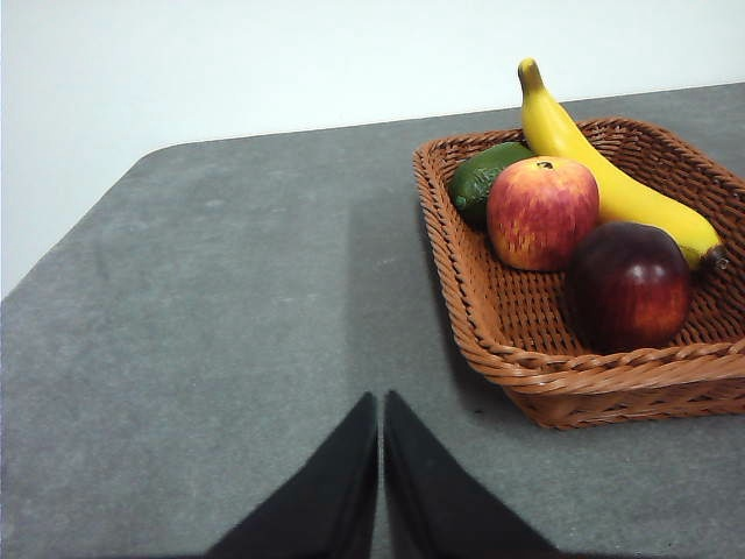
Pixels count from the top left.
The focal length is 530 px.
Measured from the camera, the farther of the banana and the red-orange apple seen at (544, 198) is the banana.
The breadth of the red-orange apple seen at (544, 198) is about 2.6 in.
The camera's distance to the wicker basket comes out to 11.9 in.
